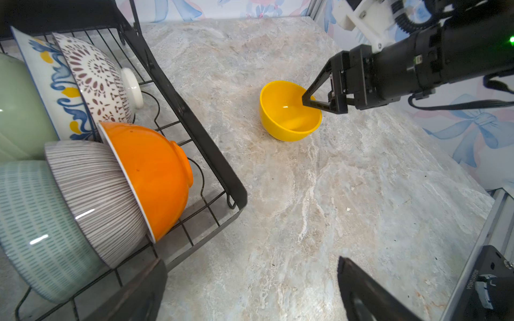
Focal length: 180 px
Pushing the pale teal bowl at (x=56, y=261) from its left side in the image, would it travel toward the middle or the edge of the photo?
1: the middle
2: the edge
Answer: 1
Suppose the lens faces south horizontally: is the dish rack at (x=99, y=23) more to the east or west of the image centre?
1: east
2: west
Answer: 1
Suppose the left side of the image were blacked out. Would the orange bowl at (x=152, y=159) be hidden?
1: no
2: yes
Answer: 2
